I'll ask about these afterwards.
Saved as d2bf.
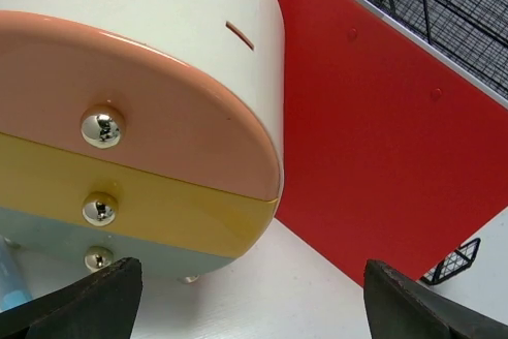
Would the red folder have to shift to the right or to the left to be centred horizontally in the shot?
Left
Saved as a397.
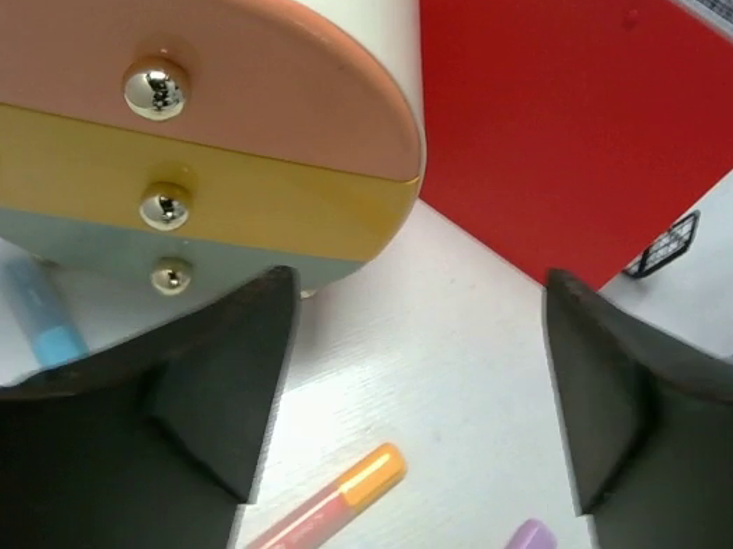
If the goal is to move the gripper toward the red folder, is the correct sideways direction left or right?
Right
